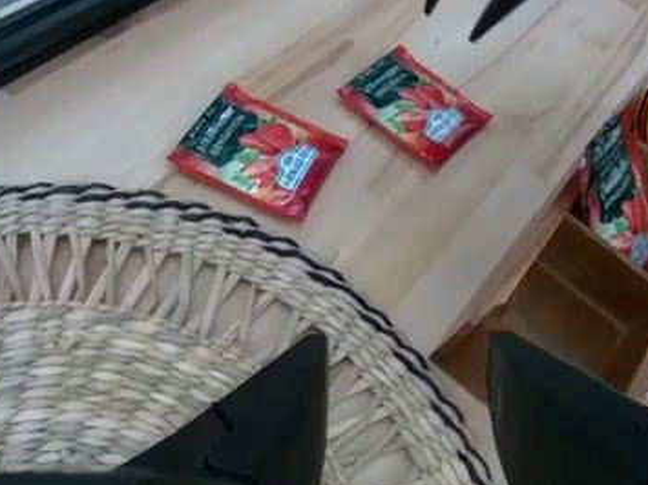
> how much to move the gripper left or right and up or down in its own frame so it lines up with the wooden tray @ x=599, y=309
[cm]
right by 11.5 cm, down by 7.4 cm
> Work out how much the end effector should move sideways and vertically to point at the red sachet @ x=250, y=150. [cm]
left by 6.7 cm, up by 0.3 cm
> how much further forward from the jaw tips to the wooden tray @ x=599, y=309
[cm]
around 18.4 cm
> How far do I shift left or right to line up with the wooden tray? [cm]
right by 11.5 cm
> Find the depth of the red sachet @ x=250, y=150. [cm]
around 30.9 cm
